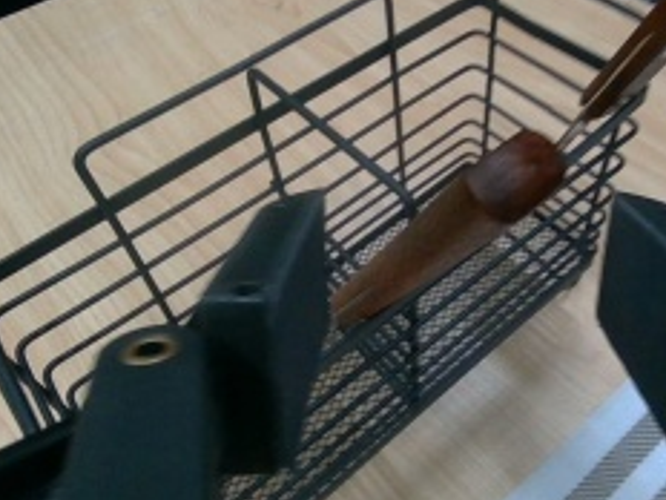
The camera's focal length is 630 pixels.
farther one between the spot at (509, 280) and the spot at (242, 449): The spot at (509, 280).
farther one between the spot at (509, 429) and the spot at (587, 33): The spot at (587, 33).
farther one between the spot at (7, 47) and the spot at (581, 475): The spot at (7, 47).
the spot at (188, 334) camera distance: 7.3 centimeters.
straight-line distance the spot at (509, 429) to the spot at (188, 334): 21.8 centimeters.
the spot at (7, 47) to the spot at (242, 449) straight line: 48.9 centimeters.
